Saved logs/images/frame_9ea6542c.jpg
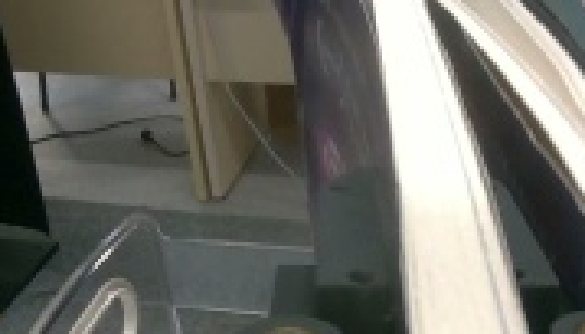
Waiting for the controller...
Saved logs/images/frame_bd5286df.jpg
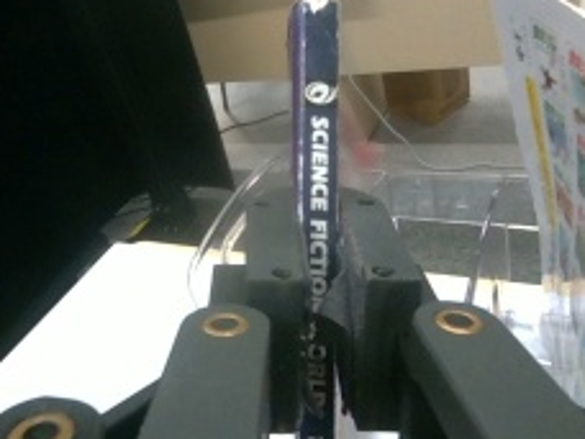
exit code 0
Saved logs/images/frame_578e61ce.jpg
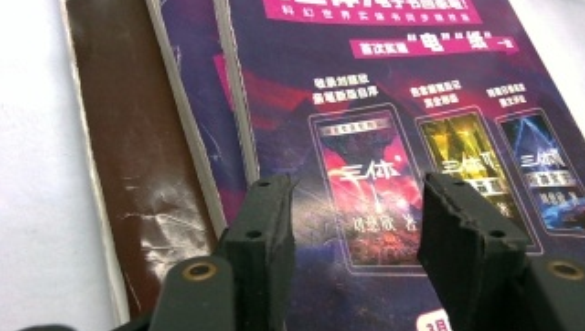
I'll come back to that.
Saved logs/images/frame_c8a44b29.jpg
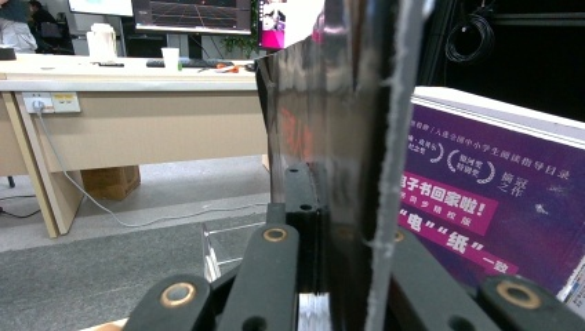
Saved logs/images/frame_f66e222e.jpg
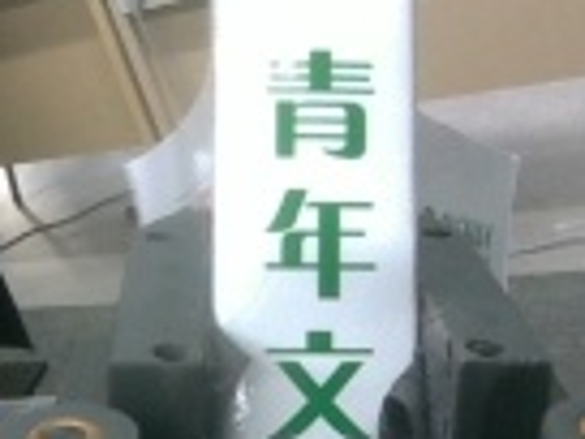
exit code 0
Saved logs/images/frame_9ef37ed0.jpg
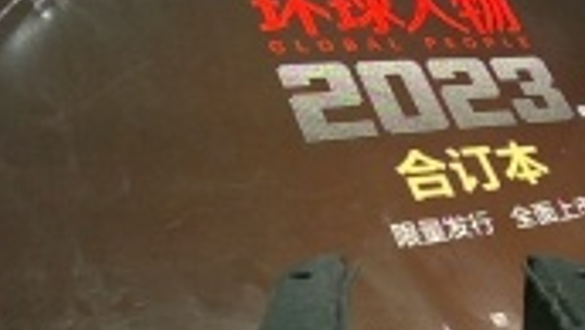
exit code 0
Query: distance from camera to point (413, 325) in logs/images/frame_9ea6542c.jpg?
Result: 0.2 feet.
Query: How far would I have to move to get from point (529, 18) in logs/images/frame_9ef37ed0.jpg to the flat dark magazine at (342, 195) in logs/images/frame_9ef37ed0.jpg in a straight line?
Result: 0.3 feet.
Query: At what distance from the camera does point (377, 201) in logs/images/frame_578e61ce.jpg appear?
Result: 0.5 feet.
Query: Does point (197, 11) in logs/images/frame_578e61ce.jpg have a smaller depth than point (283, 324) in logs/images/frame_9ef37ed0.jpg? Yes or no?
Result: No.
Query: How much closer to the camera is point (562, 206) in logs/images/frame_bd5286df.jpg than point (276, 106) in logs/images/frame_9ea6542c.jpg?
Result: 5.7 feet.
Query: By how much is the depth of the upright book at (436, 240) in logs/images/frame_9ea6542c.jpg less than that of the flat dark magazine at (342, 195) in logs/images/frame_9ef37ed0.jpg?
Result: 0.3 feet.
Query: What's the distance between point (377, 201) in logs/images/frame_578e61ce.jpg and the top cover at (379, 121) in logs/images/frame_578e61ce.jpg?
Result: 0.1 feet.
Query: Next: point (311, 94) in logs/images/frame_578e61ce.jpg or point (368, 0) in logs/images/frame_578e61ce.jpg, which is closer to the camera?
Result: Point (311, 94) in logs/images/frame_578e61ce.jpg.
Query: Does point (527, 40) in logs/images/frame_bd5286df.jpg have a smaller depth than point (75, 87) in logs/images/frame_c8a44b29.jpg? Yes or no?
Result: Yes.
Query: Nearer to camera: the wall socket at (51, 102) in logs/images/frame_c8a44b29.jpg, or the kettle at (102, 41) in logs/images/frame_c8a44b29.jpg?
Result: The wall socket.
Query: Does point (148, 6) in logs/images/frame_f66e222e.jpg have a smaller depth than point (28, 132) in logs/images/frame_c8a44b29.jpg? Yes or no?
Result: No.
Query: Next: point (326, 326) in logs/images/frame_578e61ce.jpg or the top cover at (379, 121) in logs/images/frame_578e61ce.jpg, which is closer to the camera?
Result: Point (326, 326) in logs/images/frame_578e61ce.jpg.
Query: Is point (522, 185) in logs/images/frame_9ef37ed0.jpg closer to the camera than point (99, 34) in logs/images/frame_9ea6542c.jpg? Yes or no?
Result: Yes.
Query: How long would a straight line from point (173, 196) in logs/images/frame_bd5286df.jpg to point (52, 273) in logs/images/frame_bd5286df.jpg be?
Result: 1.4 feet.
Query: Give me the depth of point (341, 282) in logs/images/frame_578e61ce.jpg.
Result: 0.4 feet.
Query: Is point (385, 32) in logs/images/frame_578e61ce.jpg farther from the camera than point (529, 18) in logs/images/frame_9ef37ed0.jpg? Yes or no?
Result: No.
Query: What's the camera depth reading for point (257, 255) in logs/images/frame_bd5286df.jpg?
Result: 0.3 feet.
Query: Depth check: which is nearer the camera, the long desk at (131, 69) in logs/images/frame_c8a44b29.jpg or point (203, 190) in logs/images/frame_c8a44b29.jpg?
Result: The long desk at (131, 69) in logs/images/frame_c8a44b29.jpg.
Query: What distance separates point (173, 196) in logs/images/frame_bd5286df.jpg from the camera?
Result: 5.6 feet.
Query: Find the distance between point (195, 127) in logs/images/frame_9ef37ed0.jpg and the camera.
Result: 0.5 feet.
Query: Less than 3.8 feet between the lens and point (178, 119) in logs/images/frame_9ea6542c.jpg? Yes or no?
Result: No.
